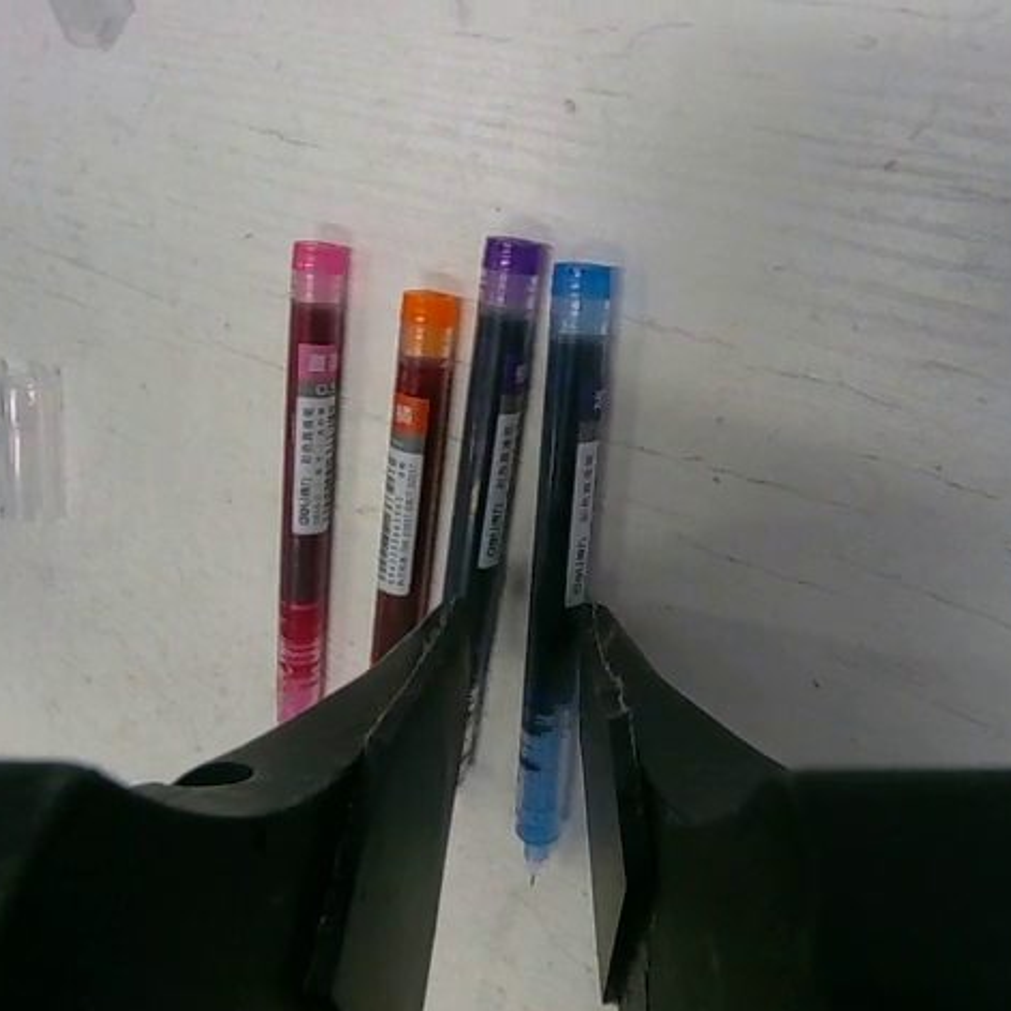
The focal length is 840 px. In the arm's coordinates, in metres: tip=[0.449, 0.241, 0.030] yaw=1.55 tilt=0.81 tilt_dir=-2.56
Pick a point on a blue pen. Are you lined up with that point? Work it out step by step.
Blue pen: at (584, 288)
Where the gripper would land if it went straight down: (535, 614)
Offset right in the picture ~ 0.009 m
Offset up in the picture ~ 0.057 m
Picture right, in the arm's axes = (cos(yaw), sin(yaw)) = (cos(1.55), sin(1.55)) = (0.021, 1.000)
Picture up, in the arm's axes = (-sin(yaw), cos(yaw)) = (-1.000, 0.021)
Move = offset right * picture right + offset up * picture up = 0.009 * (0.021, 1.000) + 0.057 * (-1.000, 0.021) = (-0.057, 0.010) m
New position = tip + move = (0.449, 0.241) + (-0.057, 0.010) = (0.392, 0.251) m
Length of the move = sqrt((-0.057)**2 + 0.010**2) = 0.058 m
Lined up (within 0.02 m)? 0.058 >= 0.02, so no
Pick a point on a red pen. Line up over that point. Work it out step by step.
Red pen: at (316, 262)
Where the gripper would land if it went straight down: (535, 614)
Offset right in the picture ~ -0.047 m
Offset up in the picture ~ 0.062 m
Picture right, in the arm's axes = (cos(yaw), sin(yaw)) = (cos(1.55), sin(1.55)) = (0.021, 1.000)
Picture up, in the arm's axes = (-sin(yaw), cos(yaw)) = (-1.000, 0.021)
Move = offset right * picture right + offset up * picture up = -0.047 * (0.021, 1.000) + 0.062 * (-1.000, 0.021) = (-0.063, -0.046) m
New position = tip + move = (0.449, 0.241) + (-0.063, -0.046) = (0.386, 0.195) m
Length of the move = sqrt((-0.063)**2 + (-0.046)**2) = 0.078 m
Already lined up (within 0.02 m)? 0.078 >= 0.02, so no
